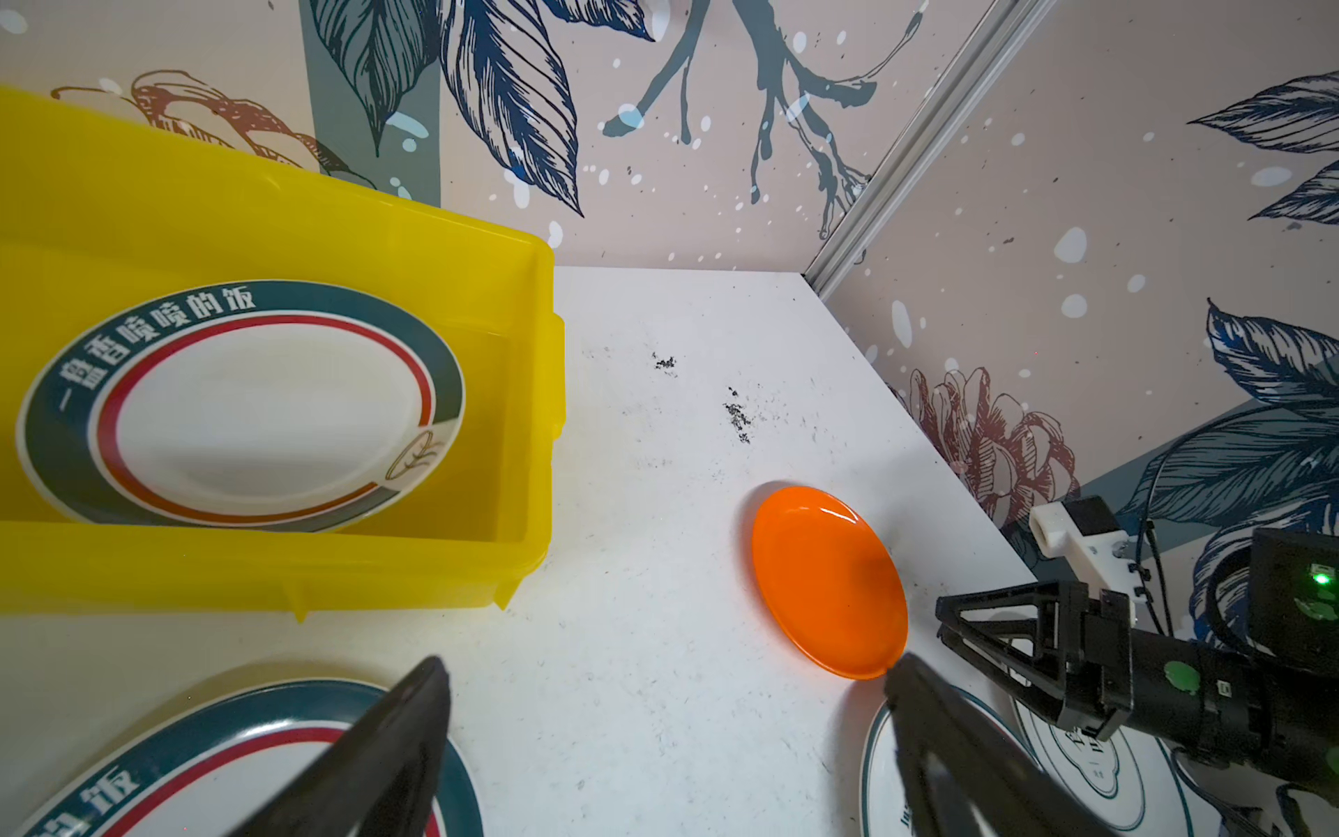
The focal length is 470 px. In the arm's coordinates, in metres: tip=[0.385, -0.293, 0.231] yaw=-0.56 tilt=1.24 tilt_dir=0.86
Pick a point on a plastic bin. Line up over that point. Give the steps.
Plastic bin: pixel (141, 213)
Spot straight below the gripper: (495, 802)
Gap right in the picture ≈ -0.285 m
Gap up in the picture ≈ 0.260 m
Picture right, in the arm's axes = (cos(yaw), sin(yaw)) = (cos(-0.56), sin(-0.56)) = (0.847, -0.531)
Picture up, in the arm's axes = (-sin(yaw), cos(yaw)) = (0.531, 0.847)
Move = gap right × picture right + gap up × picture up = -0.285 × (0.847, -0.531) + 0.260 × (0.531, 0.847) = (-0.103, 0.372) m
Target = tip + move = (0.385, -0.293) + (-0.103, 0.372) = (0.282, 0.079) m
Distance to move = √((-0.103)² + 0.372²) = 0.386 m
Lined up to begin with (within 0.02 m)? 0.386 ≥ 0.02, so no
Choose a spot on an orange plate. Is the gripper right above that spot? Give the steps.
Orange plate: pixel (825, 570)
Spot straight below the gripper: (495, 802)
Gap right in the picture ≈ 0.243 m
Gap up in the picture ≈ 0.155 m
Picture right, in the arm's axes = (cos(yaw), sin(yaw)) = (cos(-0.56), sin(-0.56)) = (0.847, -0.531)
Picture up, in the arm's axes = (-sin(yaw), cos(yaw)) = (0.531, 0.847)
Move = gap right × picture right + gap up × picture up = 0.243 × (0.847, -0.531) + 0.155 × (0.531, 0.847) = (0.288, 0.002) m
Target = tip + move = (0.385, -0.293) + (0.288, 0.002) = (0.673, -0.291) m
Distance to move = √(0.288² + 0.002²) = 0.288 m
Lined up (within 0.02 m)? 0.288 ≥ 0.02, so no
